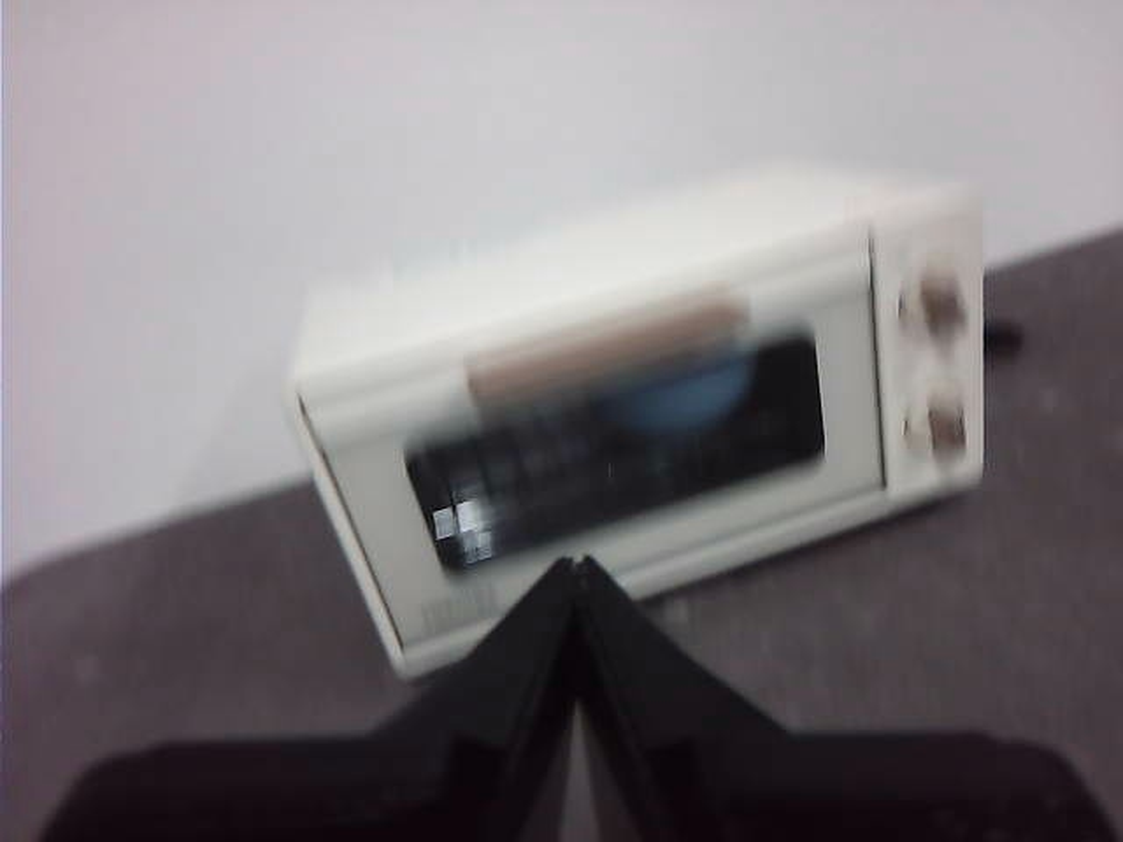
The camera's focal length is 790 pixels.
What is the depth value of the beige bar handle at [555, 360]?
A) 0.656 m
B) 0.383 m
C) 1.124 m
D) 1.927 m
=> B) 0.383 m
